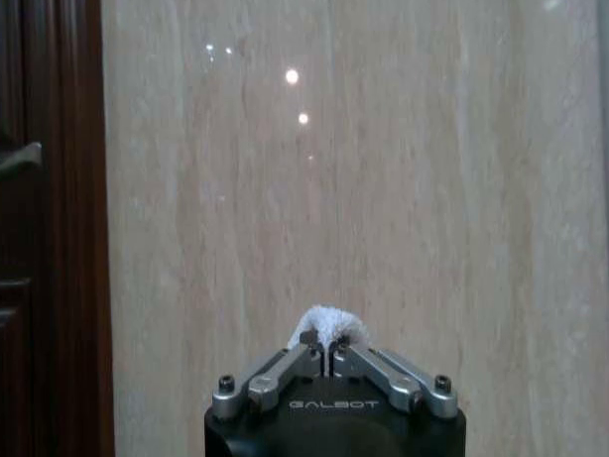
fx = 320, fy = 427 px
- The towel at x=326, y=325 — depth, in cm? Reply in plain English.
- Maybe 18.3 cm.
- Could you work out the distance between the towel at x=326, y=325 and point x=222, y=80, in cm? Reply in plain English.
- Estimated: 22.7 cm.
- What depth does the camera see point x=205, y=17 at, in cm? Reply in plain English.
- About 32.6 cm.
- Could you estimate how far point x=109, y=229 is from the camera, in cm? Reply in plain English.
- Estimated at 32.6 cm.
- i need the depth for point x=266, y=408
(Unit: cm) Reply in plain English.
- I'd estimate 11.9 cm.
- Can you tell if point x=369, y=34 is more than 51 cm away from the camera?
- nope
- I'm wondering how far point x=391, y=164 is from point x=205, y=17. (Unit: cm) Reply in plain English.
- Approximately 21.7 cm.
